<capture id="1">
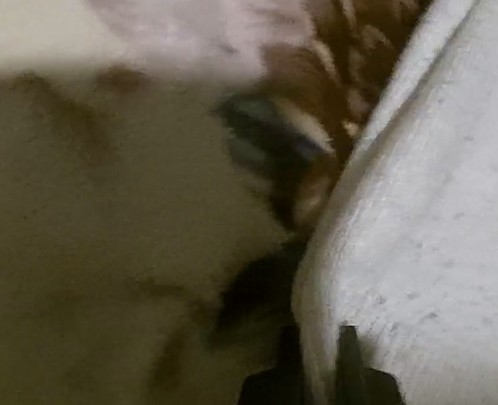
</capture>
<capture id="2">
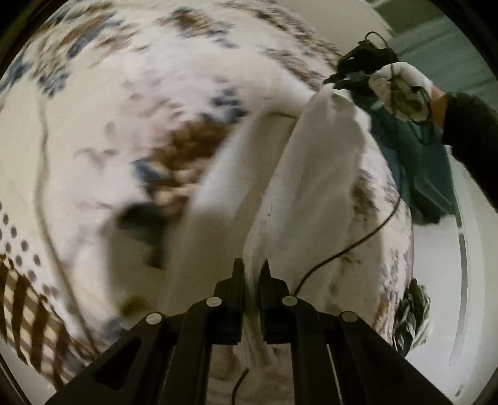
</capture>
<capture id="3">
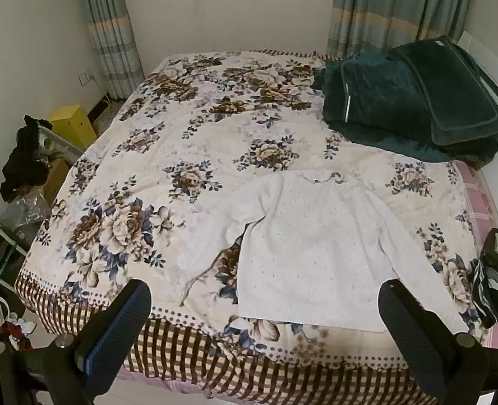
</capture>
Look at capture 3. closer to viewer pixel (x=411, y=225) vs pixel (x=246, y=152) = pixel (x=411, y=225)
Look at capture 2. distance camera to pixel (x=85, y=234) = 0.11 metres
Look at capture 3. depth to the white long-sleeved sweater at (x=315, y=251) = 0.76 metres
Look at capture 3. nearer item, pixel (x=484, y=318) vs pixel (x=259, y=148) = pixel (x=484, y=318)
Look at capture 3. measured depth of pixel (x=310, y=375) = 0.56 metres
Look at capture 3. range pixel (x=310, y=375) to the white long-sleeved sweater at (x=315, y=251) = 0.34 metres
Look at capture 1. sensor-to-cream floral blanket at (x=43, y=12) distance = 0.08 metres
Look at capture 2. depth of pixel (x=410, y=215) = 0.74 metres
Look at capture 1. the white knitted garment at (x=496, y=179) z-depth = 0.15 metres
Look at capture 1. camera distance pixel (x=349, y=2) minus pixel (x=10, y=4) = 0.05 metres
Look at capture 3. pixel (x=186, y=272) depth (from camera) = 0.73 metres
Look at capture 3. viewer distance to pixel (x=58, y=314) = 0.66 metres
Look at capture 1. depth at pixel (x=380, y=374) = 0.09 metres
